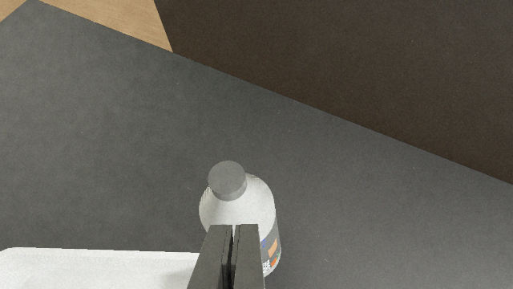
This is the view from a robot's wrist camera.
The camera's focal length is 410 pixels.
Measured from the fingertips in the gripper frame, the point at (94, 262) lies 17.0 cm left, 17.1 cm down and 27.1 cm forward.
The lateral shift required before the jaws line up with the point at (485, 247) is 25.9 cm right.
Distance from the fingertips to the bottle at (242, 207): 20.5 cm.
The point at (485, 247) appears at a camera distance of 45.4 cm.
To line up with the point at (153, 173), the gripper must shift left.
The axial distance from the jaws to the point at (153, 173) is 39.7 cm.
